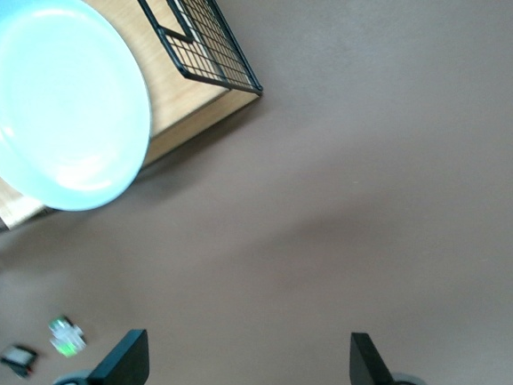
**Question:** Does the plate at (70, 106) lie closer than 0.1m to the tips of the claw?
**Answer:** no

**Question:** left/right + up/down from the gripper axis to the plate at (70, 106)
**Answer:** left 0.176m / up 0.141m

